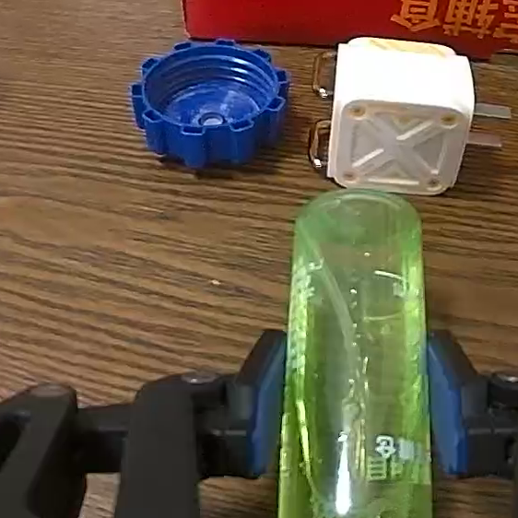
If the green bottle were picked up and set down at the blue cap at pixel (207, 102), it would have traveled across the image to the left.
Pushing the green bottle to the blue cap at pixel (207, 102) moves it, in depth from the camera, farther
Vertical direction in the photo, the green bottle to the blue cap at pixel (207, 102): up.
